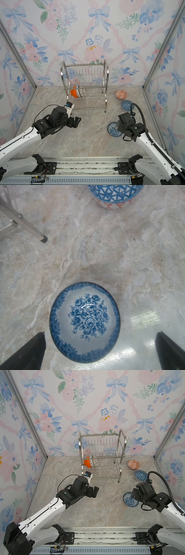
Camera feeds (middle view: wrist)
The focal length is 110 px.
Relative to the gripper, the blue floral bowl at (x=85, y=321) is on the left.
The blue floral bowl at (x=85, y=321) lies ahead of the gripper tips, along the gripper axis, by 0.11 metres.
